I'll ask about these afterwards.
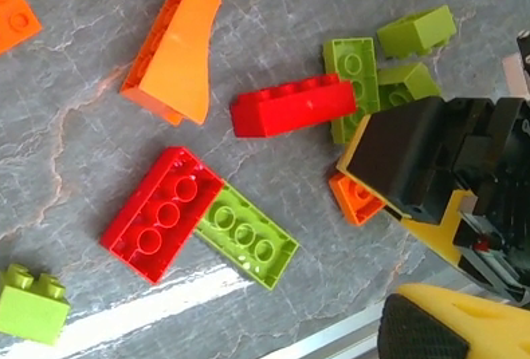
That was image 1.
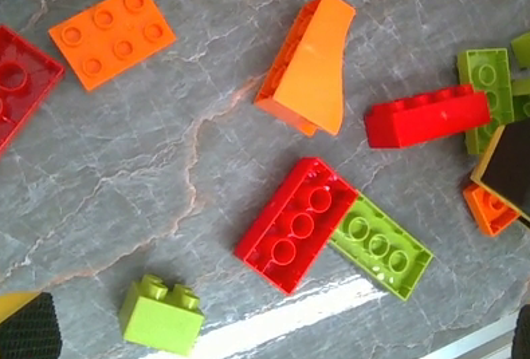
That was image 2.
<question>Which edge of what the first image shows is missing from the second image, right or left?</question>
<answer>right</answer>
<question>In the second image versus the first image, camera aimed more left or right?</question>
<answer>left</answer>
